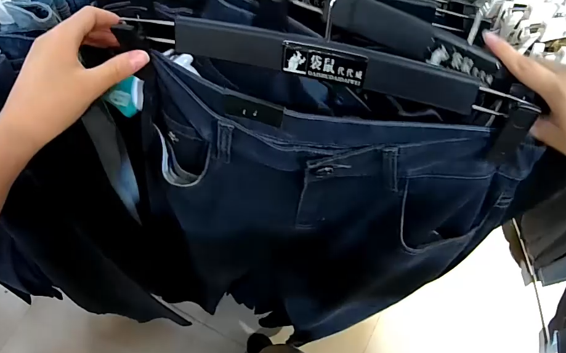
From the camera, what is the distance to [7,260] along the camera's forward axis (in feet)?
2.20

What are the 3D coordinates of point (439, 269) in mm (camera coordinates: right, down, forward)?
(186, 112, 412)

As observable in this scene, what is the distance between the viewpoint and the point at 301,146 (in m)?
0.30

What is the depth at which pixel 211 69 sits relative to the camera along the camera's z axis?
0.33 m

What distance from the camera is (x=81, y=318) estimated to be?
1065mm

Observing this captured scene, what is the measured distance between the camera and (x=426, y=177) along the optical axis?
310 millimetres

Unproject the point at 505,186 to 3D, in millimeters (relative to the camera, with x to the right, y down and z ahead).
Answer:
(198, 14, 294)

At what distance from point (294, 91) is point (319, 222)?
0.563 feet

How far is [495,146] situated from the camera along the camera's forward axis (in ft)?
0.86

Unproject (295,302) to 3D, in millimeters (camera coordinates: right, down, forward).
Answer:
(23, 202, 584)

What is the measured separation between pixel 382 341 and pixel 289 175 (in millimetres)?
1268

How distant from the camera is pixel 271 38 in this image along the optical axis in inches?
9.69

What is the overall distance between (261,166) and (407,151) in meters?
0.13

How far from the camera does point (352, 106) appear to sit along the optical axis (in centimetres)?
31.4

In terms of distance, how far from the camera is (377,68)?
9.58 inches
